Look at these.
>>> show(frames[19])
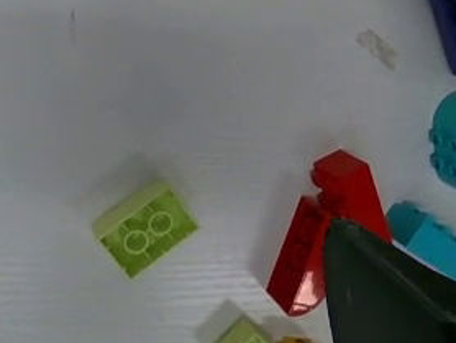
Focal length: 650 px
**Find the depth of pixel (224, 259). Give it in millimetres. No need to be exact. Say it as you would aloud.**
three hundred eighty-one millimetres

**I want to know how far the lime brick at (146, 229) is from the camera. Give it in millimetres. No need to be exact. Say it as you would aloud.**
three hundred thirty-eight millimetres

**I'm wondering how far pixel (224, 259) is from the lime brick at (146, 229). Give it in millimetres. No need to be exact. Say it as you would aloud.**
sixty-three millimetres

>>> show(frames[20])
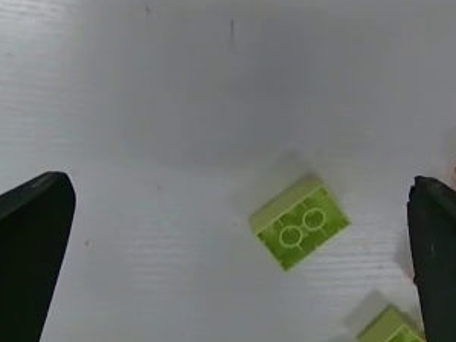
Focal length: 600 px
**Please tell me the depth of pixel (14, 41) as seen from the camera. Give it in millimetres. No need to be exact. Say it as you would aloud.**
three hundred two millimetres

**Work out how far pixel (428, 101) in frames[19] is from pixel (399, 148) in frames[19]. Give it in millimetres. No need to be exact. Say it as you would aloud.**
thirty-three millimetres

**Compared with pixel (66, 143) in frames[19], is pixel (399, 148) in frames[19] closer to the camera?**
no

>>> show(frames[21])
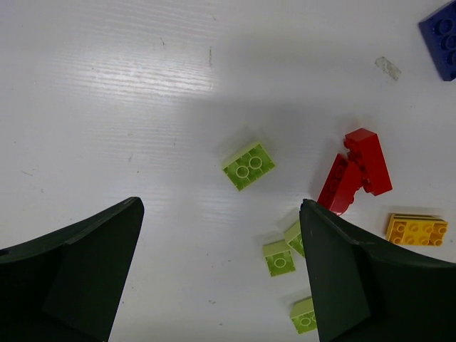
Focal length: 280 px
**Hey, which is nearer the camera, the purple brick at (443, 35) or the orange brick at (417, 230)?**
the purple brick

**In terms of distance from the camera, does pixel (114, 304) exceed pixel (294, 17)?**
no

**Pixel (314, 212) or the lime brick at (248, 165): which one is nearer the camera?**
pixel (314, 212)

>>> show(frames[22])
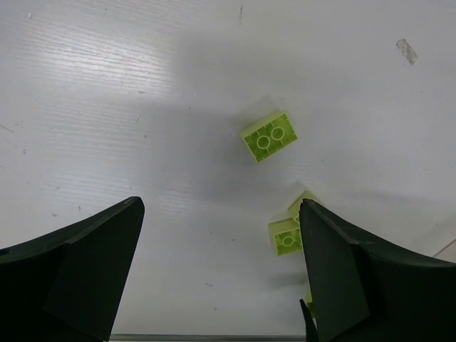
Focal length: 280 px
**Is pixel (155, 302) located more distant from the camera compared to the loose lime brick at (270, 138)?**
yes

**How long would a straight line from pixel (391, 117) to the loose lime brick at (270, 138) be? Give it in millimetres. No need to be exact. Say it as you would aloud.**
one hundred forty-four millimetres

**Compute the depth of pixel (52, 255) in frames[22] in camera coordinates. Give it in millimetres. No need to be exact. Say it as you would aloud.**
seventy-seven millimetres

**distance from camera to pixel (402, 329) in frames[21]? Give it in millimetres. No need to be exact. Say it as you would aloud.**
sixty-one millimetres

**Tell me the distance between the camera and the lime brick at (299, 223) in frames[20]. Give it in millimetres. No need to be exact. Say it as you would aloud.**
three hundred thirty-five millimetres

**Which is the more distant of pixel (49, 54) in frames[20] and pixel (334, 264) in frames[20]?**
pixel (334, 264) in frames[20]

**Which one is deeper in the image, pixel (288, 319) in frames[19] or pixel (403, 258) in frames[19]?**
pixel (288, 319) in frames[19]

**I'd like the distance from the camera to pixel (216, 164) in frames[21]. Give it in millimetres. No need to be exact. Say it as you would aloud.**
three hundred two millimetres

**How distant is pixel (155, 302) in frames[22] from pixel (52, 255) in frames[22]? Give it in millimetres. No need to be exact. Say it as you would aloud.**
two hundred ninety-five millimetres

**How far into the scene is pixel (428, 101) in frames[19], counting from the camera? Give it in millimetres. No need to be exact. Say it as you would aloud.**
four hundred millimetres

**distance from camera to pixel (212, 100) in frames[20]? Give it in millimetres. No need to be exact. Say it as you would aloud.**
three hundred twenty-six millimetres

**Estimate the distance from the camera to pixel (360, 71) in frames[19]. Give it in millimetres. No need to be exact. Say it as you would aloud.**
three hundred seventy-eight millimetres

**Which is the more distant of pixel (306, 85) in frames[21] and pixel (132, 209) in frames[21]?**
pixel (306, 85) in frames[21]

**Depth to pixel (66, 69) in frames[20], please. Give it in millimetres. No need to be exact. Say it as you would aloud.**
three hundred ten millimetres

